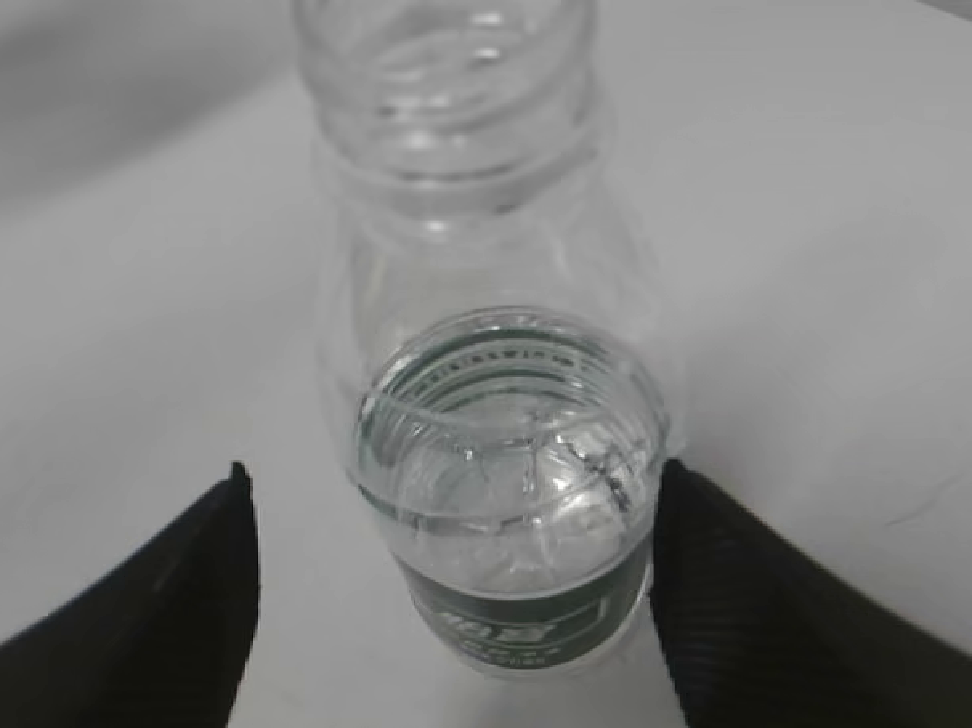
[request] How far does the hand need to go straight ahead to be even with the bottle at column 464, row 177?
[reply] 214 millimetres
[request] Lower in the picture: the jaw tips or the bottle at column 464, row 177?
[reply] the jaw tips
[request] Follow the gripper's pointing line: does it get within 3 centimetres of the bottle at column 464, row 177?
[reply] yep
